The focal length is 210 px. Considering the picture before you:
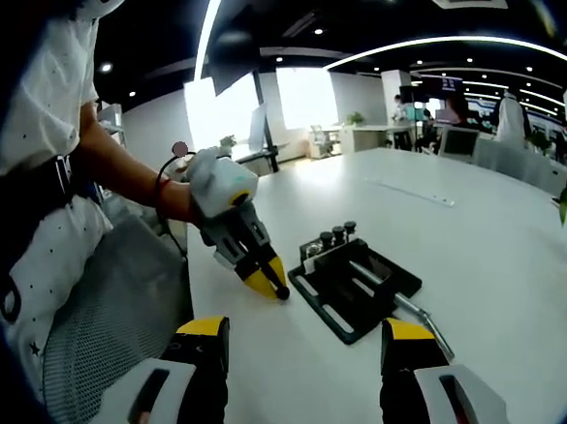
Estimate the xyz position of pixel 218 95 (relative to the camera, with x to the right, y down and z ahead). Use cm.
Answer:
(-43.0, -75.5, 113.1)

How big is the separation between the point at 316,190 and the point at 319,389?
56.5 cm

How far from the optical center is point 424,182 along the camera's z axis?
558 millimetres

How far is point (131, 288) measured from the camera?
0.775 ft

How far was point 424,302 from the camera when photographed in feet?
0.655

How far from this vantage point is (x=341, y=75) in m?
4.773

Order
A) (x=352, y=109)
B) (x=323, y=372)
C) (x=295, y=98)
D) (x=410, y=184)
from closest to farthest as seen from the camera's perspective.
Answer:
(x=323, y=372) → (x=410, y=184) → (x=295, y=98) → (x=352, y=109)

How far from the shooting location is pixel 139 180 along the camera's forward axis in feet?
0.830

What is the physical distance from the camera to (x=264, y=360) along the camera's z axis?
7.30 inches

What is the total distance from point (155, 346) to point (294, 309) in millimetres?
197

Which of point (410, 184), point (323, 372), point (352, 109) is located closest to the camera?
point (323, 372)

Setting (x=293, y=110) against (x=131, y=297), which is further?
(x=293, y=110)

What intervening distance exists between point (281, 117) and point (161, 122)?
2846 mm

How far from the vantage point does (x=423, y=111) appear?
3.011 meters

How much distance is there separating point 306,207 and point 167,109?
15.367 feet

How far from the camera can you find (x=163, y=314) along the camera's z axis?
0.249m

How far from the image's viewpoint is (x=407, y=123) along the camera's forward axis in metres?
3.452

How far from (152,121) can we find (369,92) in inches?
235.22

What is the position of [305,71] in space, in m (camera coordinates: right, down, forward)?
(0.496, -3.703, 4.448)

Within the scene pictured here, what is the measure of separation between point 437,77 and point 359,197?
109.55 inches

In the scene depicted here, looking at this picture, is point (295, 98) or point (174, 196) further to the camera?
point (295, 98)

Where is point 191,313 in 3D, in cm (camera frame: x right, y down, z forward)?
(-16.4, 17.2, 30.1)

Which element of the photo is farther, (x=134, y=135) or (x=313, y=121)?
(x=313, y=121)
